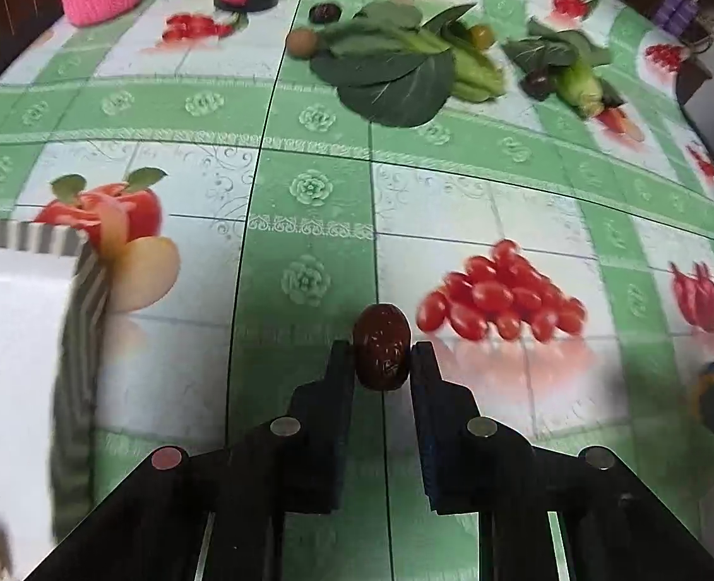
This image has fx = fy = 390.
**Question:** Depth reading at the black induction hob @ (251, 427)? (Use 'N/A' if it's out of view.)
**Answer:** N/A

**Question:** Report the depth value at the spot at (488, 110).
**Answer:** 0.244 m

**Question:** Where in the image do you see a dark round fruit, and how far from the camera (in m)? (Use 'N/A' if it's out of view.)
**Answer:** (538, 84), 0.258 m

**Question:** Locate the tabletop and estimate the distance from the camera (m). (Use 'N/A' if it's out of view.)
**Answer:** (315, 202), 0.179 m

